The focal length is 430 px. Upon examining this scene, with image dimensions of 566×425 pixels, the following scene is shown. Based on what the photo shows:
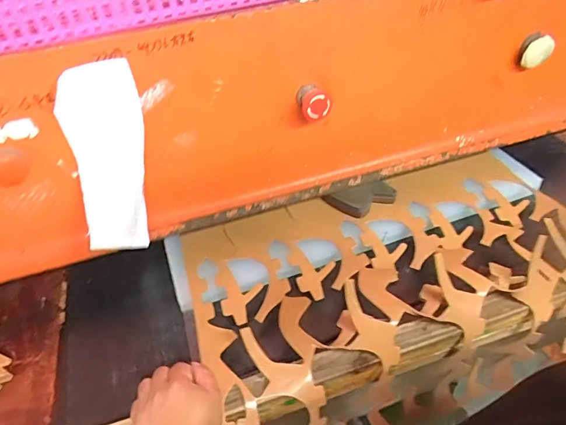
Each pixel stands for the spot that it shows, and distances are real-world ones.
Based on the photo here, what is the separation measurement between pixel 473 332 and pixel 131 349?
0.433 m

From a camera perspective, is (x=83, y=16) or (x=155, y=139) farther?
(x=155, y=139)

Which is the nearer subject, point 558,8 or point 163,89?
point 163,89

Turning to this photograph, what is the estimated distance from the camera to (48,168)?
0.508 meters

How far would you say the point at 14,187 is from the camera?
1.669 ft

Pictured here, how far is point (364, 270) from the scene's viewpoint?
56.9cm

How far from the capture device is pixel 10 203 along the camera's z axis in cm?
52.1

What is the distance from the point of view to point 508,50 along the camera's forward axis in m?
0.625

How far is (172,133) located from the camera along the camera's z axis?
52.5 cm

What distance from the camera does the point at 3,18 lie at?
414 mm

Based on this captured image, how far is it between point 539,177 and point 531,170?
0.65 inches

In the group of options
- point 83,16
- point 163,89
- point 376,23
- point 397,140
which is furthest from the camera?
point 397,140

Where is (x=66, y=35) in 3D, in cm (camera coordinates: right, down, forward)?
(-22.0, -18.1, 44.3)

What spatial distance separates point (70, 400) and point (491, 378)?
1.835 feet

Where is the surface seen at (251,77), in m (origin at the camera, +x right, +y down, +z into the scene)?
(-0.039, -0.165, 0.531)

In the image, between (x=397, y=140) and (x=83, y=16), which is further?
(x=397, y=140)

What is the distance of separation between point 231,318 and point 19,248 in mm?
285

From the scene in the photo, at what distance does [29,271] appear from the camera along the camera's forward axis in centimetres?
57.6

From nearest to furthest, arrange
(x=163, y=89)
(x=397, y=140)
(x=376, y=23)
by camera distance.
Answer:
(x=163, y=89)
(x=376, y=23)
(x=397, y=140)

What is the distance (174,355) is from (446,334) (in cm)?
33.3

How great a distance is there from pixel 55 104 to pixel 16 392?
1.144 ft

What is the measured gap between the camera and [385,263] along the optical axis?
60.7cm

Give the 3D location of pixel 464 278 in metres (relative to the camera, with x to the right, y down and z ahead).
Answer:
(0.226, 0.082, 0.542)
